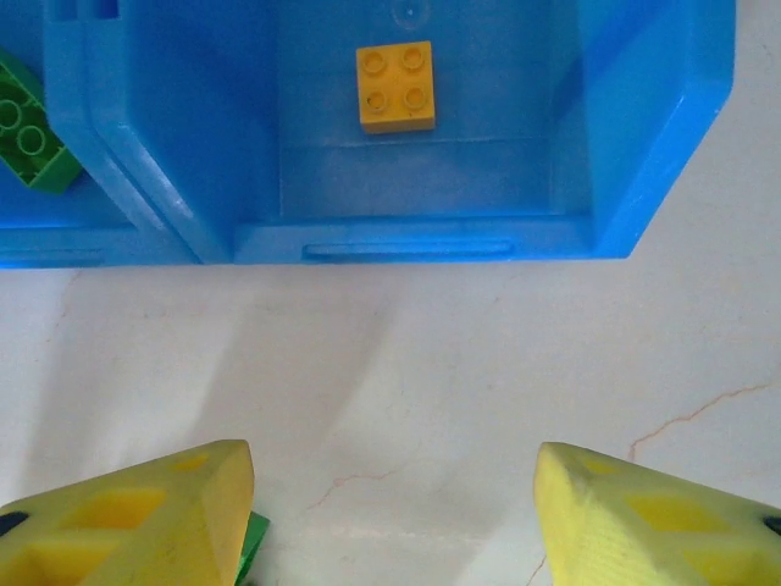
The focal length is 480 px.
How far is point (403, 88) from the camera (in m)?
0.20
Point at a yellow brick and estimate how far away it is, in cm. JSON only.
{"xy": [394, 72], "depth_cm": 19.8}
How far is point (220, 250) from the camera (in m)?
0.17
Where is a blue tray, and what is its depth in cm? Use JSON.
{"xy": [208, 112], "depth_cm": 15.7}
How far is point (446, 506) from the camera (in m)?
0.23
